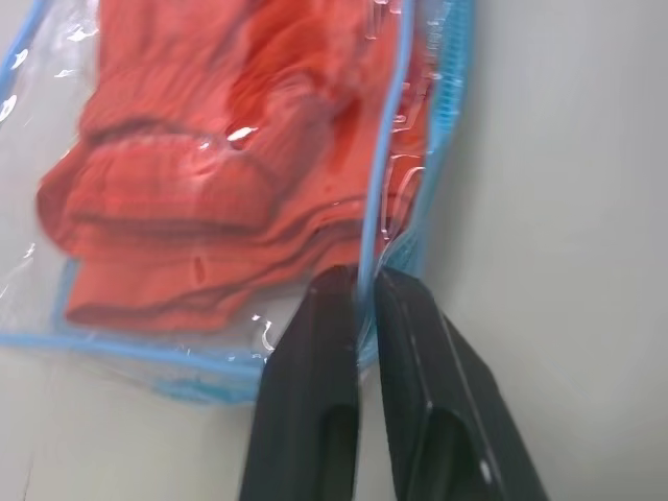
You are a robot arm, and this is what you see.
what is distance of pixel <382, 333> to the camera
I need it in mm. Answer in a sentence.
Pixel <382, 333> has a depth from the camera of 77 millimeters.
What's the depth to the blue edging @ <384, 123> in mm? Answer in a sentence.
From where the picture was taken, the blue edging @ <384, 123> is about 106 millimeters away.
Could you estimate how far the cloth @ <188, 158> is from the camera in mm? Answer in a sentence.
From the lens, the cloth @ <188, 158> is about 128 millimeters away.
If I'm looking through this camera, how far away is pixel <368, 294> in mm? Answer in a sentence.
Pixel <368, 294> lies at roughly 89 millimeters from the camera.
